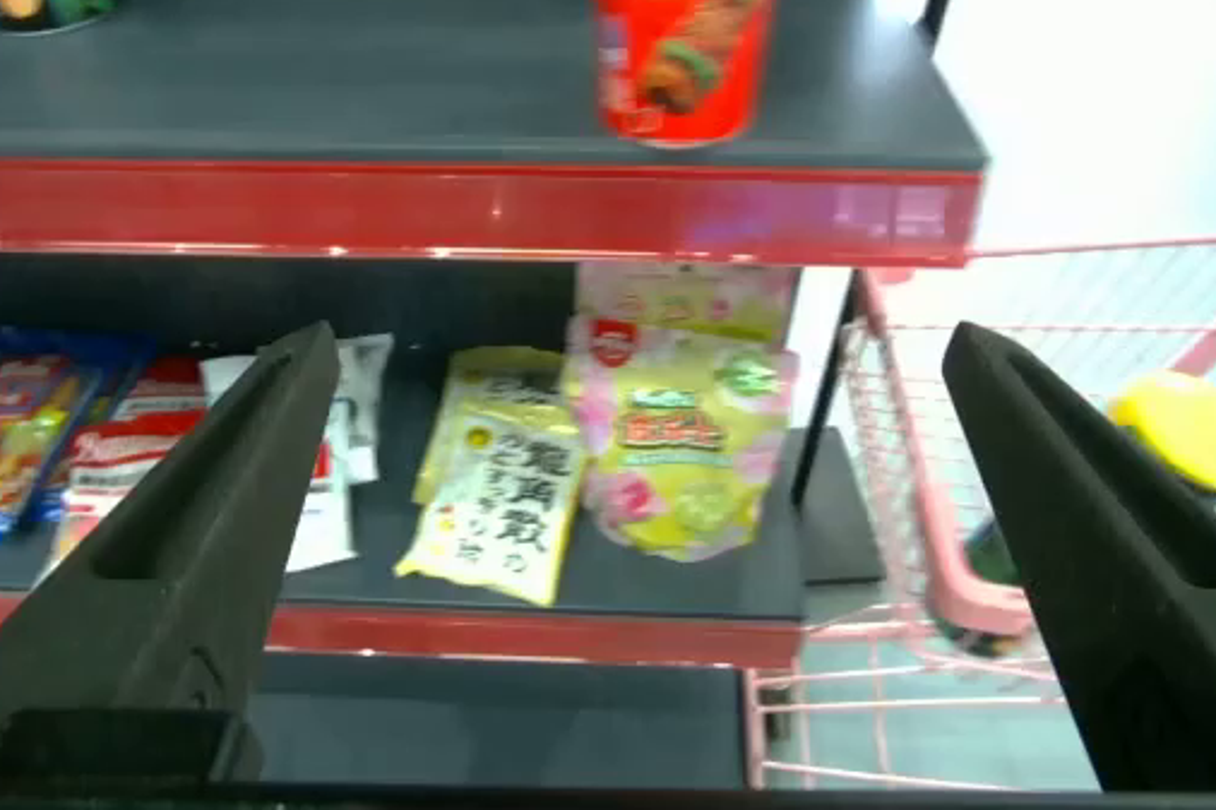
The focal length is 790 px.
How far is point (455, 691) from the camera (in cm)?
99.5
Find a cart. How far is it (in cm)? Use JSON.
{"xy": [943, 537], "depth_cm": 43.2}
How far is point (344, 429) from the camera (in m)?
0.72
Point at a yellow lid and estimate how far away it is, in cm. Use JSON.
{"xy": [1197, 436], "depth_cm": 36.6}
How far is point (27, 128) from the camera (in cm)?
35.4
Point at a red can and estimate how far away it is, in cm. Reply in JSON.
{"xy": [681, 37], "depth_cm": 29.4}
